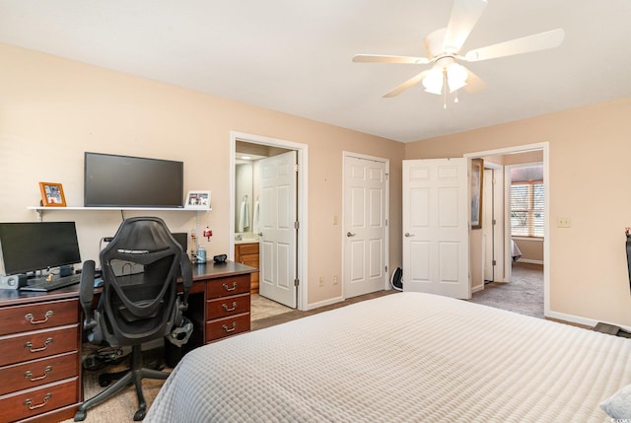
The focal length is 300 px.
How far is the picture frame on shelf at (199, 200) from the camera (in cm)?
281.2
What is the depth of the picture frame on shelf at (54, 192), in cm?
218.4
